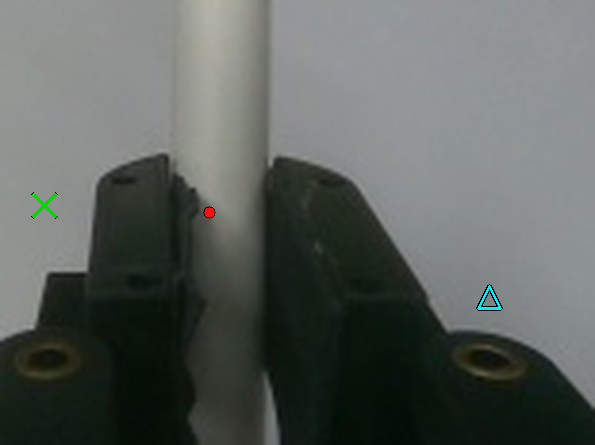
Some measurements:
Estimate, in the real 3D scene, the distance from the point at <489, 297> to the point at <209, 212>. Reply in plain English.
About 0.147 meters.
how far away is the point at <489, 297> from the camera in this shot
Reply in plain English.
The depth is 0.228 meters.
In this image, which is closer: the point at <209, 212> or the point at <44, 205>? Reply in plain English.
Looks like the point at <209, 212>.
